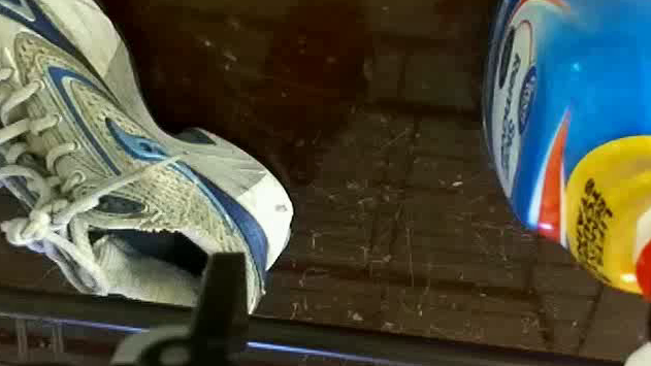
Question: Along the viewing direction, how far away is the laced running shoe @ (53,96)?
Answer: Its depth is about 361 mm.

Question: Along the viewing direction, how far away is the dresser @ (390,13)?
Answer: Its depth is about 417 mm.

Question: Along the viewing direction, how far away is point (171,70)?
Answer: Its depth is about 441 mm.

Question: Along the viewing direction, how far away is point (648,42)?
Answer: Its depth is about 309 mm.

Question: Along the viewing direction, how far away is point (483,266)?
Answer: Its depth is about 499 mm.

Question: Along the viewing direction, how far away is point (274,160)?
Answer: Its depth is about 468 mm.

